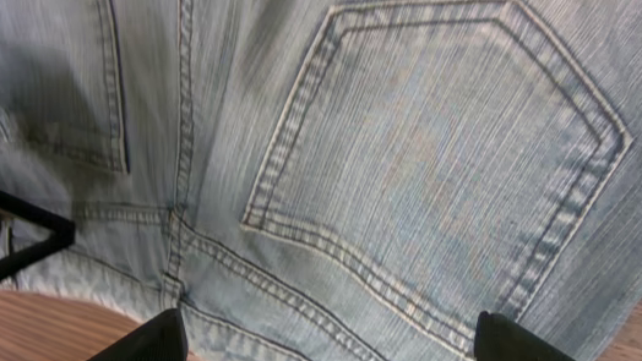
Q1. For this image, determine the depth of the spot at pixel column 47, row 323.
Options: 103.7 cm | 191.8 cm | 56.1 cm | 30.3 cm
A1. 30.3 cm

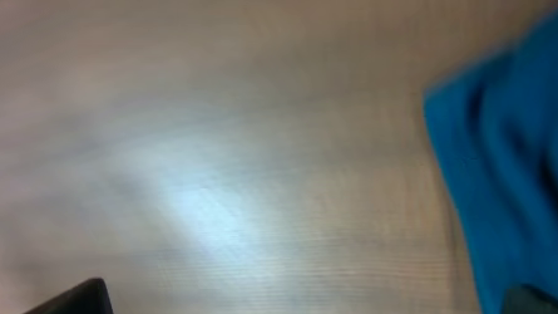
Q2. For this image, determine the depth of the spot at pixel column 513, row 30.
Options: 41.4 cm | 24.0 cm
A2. 24.0 cm

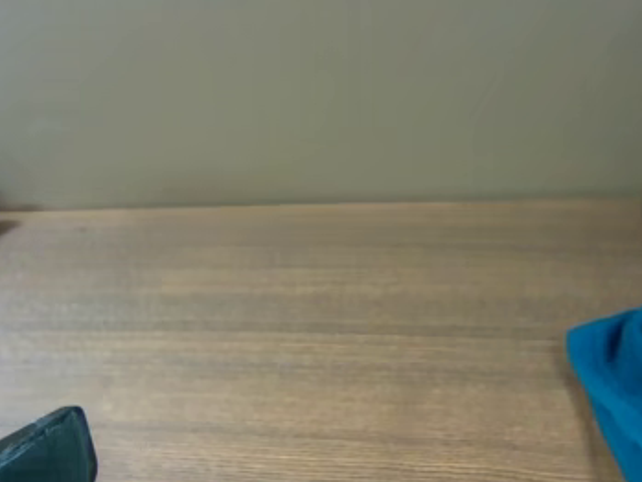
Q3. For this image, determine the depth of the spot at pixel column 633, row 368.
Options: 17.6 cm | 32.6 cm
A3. 32.6 cm

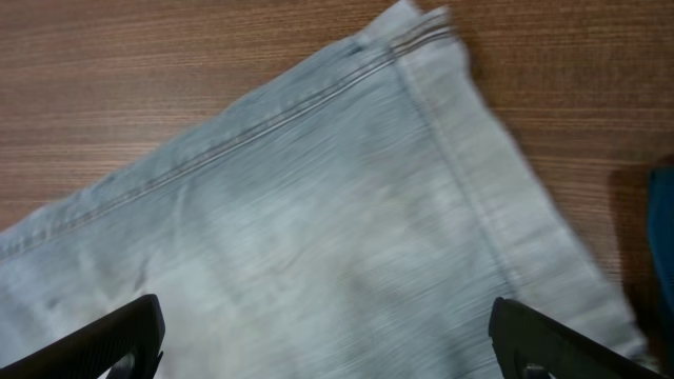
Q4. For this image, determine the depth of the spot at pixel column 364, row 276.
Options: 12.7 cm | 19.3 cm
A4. 19.3 cm

